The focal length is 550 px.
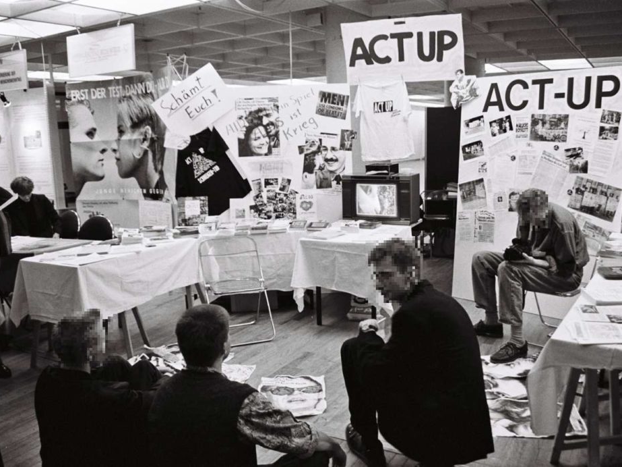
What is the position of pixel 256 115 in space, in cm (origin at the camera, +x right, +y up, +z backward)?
(-54, 117, -539)

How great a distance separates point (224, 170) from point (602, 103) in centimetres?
339

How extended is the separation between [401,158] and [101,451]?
13.4ft

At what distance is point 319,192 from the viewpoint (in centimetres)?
540

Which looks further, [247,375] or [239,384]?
[247,375]

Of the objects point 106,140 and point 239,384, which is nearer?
point 239,384

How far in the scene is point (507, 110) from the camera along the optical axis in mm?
4815

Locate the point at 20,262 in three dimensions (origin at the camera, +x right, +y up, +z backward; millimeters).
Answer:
(-1965, -194, -3666)

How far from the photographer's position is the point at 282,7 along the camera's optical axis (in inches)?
252

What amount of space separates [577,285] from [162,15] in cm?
606

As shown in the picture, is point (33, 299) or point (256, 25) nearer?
point (33, 299)

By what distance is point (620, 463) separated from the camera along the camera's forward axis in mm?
2597

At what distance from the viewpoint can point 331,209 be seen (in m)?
5.41

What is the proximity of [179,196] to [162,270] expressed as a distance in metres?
1.62

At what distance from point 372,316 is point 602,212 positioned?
205 cm

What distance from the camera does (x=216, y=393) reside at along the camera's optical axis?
167 cm

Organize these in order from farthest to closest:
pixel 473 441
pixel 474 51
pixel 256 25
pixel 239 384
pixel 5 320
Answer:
pixel 474 51
pixel 256 25
pixel 5 320
pixel 473 441
pixel 239 384

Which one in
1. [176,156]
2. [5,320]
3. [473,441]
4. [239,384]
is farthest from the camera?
[176,156]

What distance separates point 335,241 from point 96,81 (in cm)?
367

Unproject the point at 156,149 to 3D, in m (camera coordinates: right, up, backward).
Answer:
(-1.70, 0.92, -6.00)

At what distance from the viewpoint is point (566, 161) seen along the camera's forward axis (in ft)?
15.1

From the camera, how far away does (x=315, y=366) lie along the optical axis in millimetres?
3902

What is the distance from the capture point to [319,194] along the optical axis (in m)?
5.40
